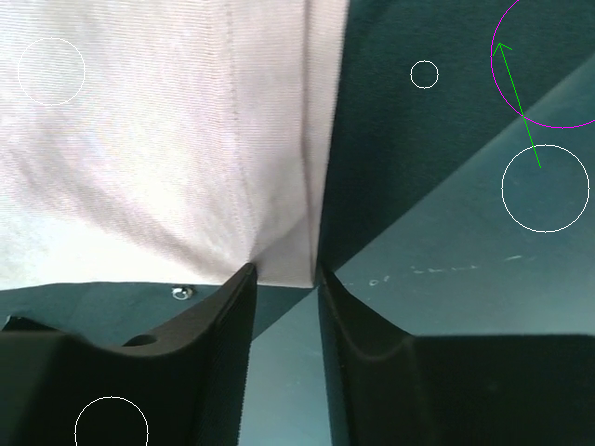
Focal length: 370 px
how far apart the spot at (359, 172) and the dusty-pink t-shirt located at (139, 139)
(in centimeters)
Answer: 7.1
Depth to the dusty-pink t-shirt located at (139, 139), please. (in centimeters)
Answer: 11.3
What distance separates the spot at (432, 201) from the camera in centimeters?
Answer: 13.1
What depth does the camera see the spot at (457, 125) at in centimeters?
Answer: 11.1
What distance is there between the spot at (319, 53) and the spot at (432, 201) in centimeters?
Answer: 6.8
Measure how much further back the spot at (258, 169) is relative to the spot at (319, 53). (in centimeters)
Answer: 2.5
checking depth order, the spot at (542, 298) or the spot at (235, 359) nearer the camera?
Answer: spot at (235, 359)
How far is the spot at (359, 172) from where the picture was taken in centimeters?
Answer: 12.3
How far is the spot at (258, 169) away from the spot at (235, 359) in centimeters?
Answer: 5.8
